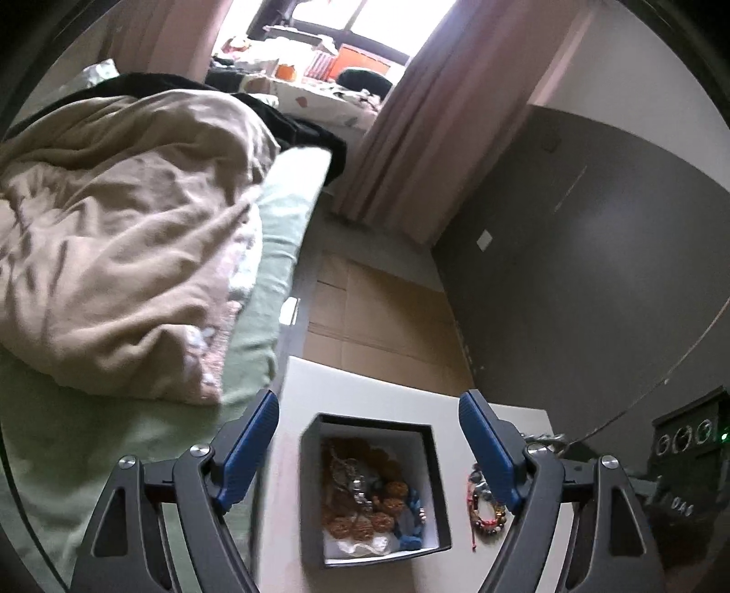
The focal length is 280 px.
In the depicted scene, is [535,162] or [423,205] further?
[423,205]

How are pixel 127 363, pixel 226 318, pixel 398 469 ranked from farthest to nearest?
pixel 226 318 > pixel 398 469 > pixel 127 363

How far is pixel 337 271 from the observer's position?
1.207 metres

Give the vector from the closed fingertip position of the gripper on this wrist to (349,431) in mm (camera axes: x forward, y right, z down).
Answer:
(85, -14, 58)

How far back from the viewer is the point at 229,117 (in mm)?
355

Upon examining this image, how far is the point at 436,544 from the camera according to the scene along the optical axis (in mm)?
166

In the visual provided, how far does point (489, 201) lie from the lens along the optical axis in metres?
1.287

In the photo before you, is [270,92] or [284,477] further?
[270,92]

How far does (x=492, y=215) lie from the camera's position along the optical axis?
1.248m

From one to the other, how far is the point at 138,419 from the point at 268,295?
22.9 centimetres

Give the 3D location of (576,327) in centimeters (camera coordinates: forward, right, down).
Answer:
(69.8, 65.4, 3.2)

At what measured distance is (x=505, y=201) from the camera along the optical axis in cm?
117.0

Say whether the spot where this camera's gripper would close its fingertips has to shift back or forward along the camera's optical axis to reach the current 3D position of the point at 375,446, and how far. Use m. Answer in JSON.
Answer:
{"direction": "forward", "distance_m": 0.099}

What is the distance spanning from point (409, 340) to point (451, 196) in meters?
0.885

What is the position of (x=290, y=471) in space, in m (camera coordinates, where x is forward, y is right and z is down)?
(0.206, -0.065, 0.131)

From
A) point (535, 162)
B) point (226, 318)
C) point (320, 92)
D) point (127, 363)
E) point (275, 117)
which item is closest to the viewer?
point (127, 363)

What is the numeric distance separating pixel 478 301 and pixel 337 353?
0.699m

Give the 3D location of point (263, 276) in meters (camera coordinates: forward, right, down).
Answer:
(0.367, -0.142, -0.056)

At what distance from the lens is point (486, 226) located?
128.0cm

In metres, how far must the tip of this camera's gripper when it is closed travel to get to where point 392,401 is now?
0.188

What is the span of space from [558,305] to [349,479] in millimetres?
899

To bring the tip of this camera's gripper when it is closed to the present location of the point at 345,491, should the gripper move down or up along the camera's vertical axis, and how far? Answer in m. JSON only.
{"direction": "down", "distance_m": 0.104}

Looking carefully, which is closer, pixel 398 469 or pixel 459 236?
pixel 398 469

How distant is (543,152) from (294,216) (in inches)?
47.28

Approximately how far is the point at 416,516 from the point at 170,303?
0.290 meters

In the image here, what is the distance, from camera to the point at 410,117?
1.110 metres

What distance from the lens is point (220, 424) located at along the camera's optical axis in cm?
20.9
